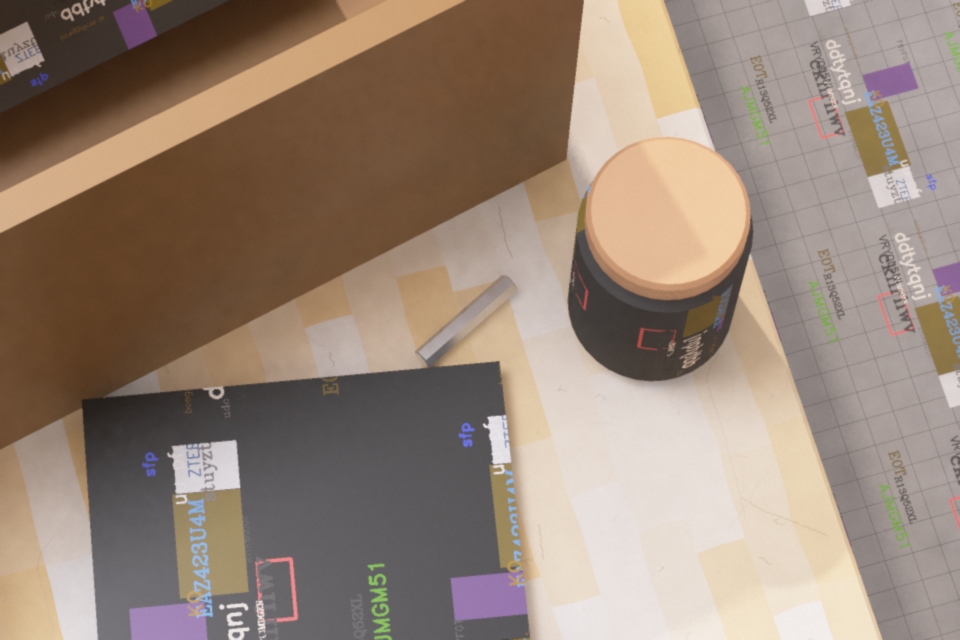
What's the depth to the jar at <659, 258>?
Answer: The depth is 1.3 m.
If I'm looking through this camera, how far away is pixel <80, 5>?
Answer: About 1.4 m.
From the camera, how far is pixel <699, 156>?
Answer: The depth is 1.3 m.
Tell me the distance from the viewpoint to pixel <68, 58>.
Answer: 1.4 m from the camera.
